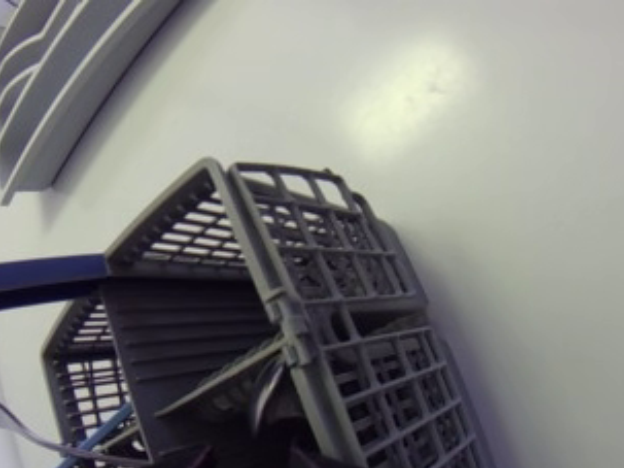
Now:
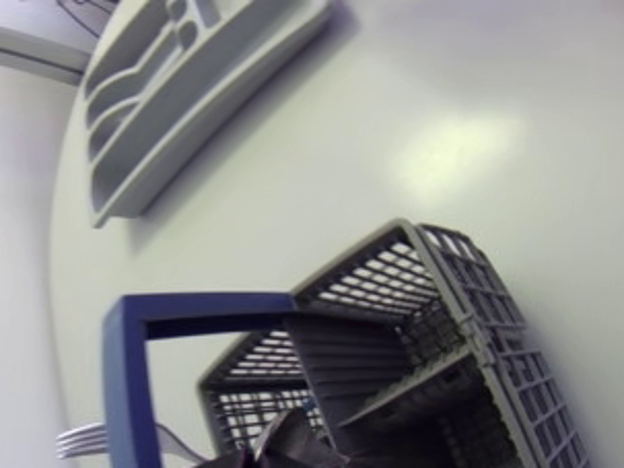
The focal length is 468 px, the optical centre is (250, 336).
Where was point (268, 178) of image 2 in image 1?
[163, 127]
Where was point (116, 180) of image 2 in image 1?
[18, 152]
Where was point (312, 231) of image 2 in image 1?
hidden
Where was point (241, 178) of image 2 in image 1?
[137, 132]
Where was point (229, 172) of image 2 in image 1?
[126, 127]
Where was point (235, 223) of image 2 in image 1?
[133, 182]
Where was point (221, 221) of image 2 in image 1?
[120, 182]
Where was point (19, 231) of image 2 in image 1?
out of view
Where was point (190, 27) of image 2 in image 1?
out of view
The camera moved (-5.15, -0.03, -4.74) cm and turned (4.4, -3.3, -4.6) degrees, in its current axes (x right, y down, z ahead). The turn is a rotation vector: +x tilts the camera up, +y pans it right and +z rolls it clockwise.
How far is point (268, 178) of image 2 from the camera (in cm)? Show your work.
Match in image 1: (163, 127)
Lens distortion: too large to triangulate
Estimated depth ≈ 39.3 cm
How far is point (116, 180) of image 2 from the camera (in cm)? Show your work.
Match in image 1: (18, 152)
Lens distortion: too large to triangulate
Estimated depth ≈ 54.6 cm
